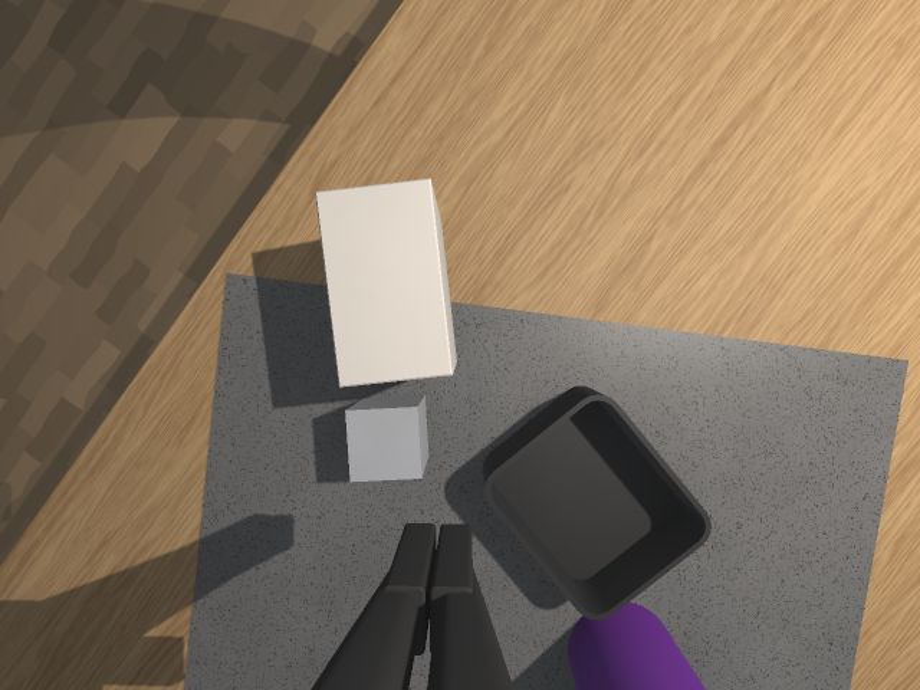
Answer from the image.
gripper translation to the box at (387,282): 2.7 centimetres to the left, 9.1 centimetres up and 5.3 centimetres forward
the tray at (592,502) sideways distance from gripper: 8.7 centimetres to the right
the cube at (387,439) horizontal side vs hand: Left
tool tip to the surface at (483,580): 16.0 centimetres
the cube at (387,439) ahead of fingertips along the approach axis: 9.0 centimetres
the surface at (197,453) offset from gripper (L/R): 16.6 centimetres to the left
